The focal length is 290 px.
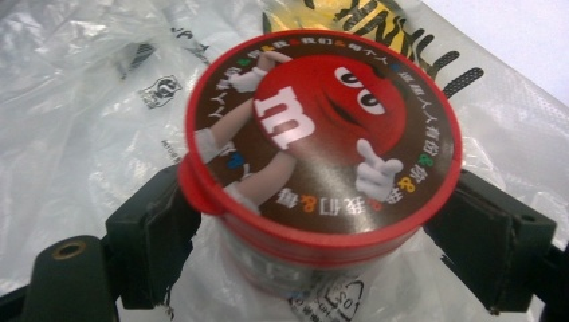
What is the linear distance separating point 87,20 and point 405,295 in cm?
18.5

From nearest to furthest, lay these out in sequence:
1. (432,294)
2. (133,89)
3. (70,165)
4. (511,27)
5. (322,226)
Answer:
(322,226)
(432,294)
(70,165)
(133,89)
(511,27)

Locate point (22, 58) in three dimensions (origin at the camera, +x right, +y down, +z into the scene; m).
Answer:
(-0.109, -0.043, 0.121)

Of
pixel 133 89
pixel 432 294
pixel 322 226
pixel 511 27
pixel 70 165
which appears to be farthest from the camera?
pixel 511 27

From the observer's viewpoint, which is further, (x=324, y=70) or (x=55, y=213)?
(x=55, y=213)

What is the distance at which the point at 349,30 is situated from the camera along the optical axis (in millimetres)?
183

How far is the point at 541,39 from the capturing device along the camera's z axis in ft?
0.709

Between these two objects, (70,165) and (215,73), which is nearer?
(215,73)

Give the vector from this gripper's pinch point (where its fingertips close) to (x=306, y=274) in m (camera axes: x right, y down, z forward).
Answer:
(-0.004, 0.017, -0.051)

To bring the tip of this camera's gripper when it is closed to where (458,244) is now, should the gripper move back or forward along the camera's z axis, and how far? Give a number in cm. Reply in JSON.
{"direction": "back", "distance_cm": 3.7}

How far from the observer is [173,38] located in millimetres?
173

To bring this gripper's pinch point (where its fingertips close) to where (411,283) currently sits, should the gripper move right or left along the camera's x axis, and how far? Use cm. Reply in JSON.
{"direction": "right", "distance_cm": 3.9}

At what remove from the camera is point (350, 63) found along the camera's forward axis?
0.065 meters

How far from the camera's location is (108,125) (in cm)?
14.3

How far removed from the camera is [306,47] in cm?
6.8

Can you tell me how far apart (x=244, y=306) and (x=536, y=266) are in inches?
3.54

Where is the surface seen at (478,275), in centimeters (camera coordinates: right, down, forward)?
(4.7, 2.8, 7.0)

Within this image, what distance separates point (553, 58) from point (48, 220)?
1.017 feet

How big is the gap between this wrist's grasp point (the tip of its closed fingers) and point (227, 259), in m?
0.047

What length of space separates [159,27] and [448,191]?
0.550 feet

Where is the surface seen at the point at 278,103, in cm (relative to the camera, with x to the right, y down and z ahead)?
(-0.1, -1.1, 5.8)

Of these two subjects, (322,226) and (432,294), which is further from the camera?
(432,294)

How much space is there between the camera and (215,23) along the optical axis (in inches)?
7.94

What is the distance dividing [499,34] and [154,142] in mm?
252

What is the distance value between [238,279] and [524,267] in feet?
0.298

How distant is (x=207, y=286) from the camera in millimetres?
114

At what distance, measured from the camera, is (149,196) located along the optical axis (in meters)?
0.069
